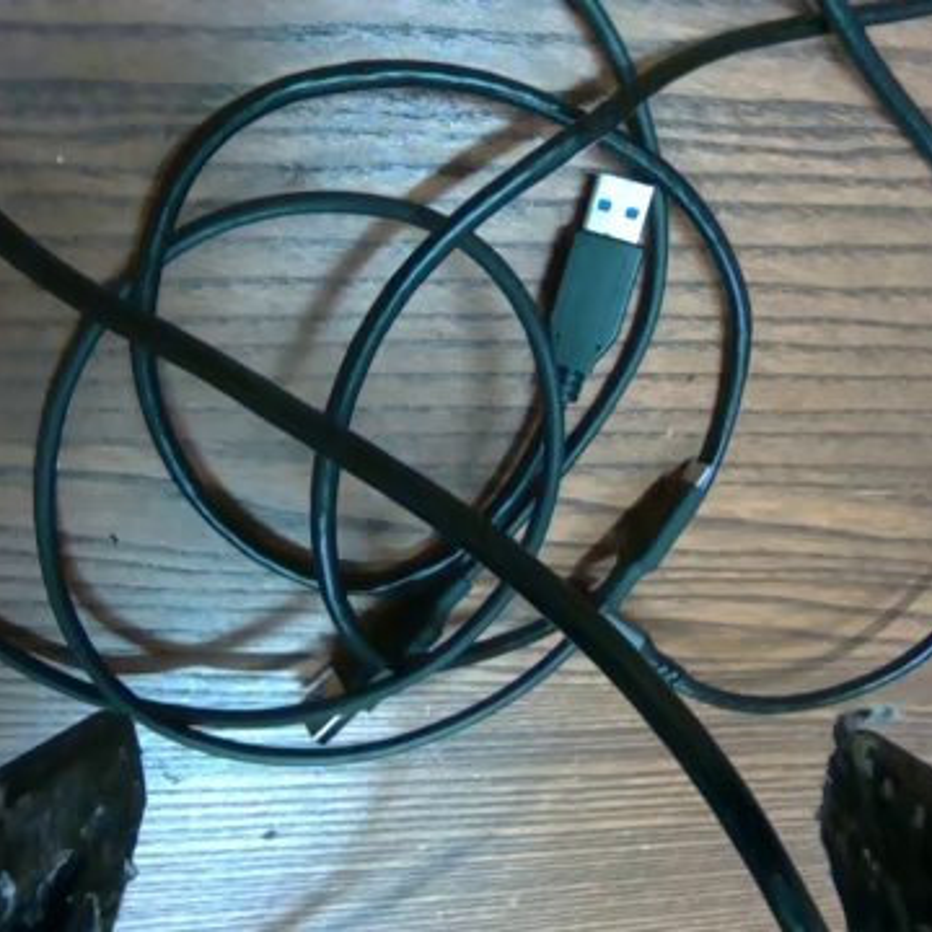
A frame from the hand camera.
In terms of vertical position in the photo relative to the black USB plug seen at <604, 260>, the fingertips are further down.
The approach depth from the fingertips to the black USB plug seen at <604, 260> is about 11 cm.
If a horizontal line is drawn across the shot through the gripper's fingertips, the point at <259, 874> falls below it.
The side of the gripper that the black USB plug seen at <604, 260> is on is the right.
